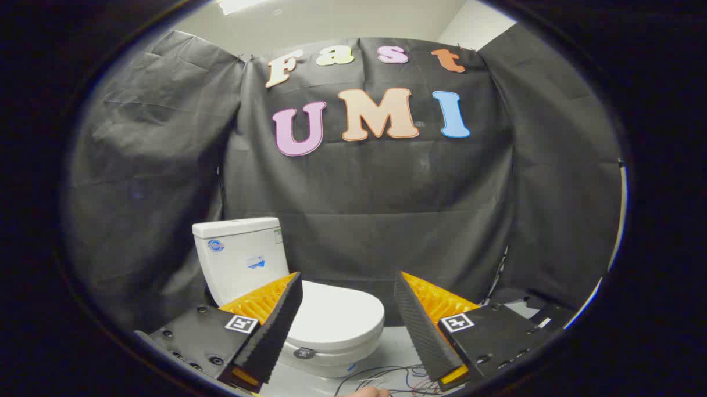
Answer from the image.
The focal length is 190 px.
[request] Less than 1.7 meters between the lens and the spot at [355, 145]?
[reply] yes
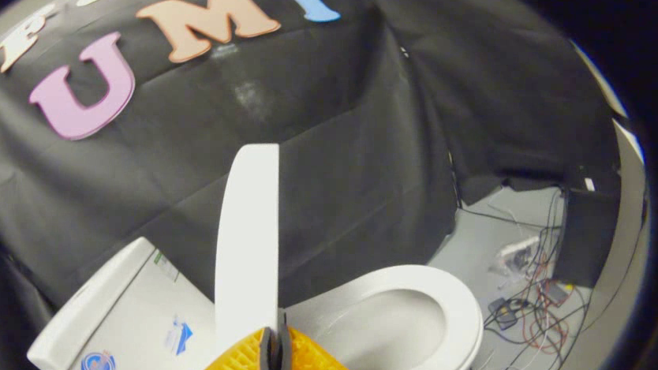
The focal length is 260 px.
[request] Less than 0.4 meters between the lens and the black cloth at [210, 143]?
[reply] no
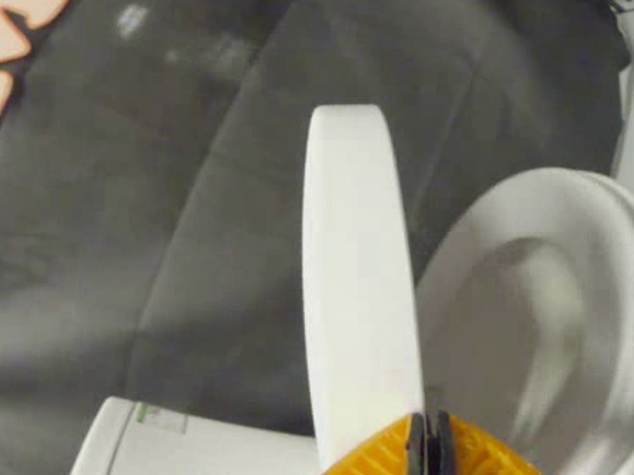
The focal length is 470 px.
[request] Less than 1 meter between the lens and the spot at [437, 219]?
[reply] yes
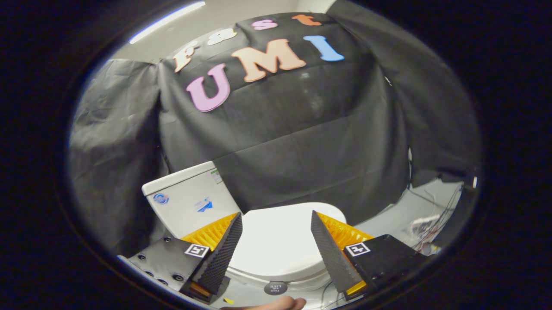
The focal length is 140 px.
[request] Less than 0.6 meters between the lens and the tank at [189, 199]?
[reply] yes
